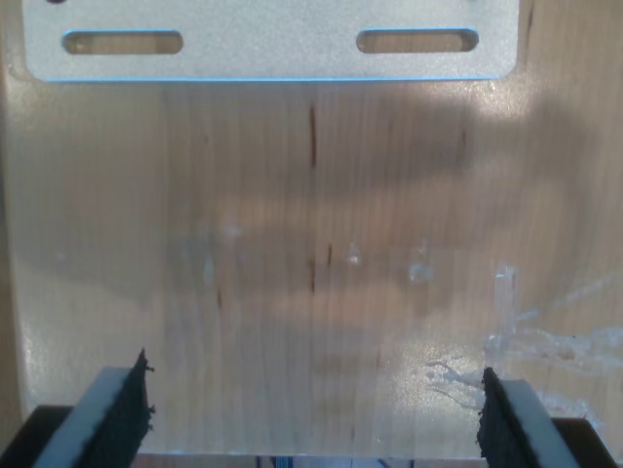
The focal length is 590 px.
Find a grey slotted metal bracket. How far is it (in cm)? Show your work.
Pixel: (268, 44)
Opposite edges: (23, 40), (517, 40)
Apparent size = 517 - 23 = 494 px
Actual size ≈ 12.2 cm
Distance from the camera = focal length × actual size / apparent size = 590 × 12.2 / 494 = 14.6 cm
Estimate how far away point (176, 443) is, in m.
0.17
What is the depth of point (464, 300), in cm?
16.3
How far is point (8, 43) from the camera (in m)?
0.15
